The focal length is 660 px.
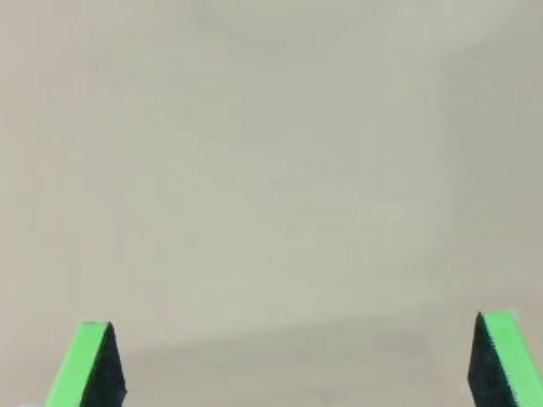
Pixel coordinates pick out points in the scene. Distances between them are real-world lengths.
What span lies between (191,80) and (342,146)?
129 mm

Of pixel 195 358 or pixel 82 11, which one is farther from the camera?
pixel 82 11

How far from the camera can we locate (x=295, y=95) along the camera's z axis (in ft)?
1.649

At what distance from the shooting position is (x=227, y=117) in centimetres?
50.1

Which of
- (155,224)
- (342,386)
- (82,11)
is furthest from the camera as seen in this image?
(82,11)

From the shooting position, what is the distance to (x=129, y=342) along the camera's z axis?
0.458 metres

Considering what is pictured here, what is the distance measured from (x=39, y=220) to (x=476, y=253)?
327 millimetres

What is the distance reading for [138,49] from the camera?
52.1 centimetres

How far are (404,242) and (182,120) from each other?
7.49 inches

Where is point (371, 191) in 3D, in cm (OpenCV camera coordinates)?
(7.2, -0.8, 47.8)

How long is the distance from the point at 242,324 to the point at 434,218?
15.6cm

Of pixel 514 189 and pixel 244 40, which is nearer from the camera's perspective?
pixel 514 189

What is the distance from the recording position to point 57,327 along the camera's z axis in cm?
46.4

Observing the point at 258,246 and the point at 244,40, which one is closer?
the point at 258,246

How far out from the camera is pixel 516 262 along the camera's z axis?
17.97 inches

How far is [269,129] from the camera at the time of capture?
496 mm

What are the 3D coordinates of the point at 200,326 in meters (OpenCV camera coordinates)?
(-0.050, 0.086, 0.459)

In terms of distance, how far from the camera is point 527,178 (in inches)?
18.60

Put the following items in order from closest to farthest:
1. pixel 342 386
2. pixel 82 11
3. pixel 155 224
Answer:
pixel 342 386, pixel 155 224, pixel 82 11

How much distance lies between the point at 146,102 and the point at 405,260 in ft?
0.760

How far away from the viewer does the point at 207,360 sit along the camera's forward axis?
1.482 ft

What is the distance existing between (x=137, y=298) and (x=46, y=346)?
7.8 cm

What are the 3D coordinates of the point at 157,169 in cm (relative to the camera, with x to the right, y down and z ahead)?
(-8.6, -2.5, 49.2)
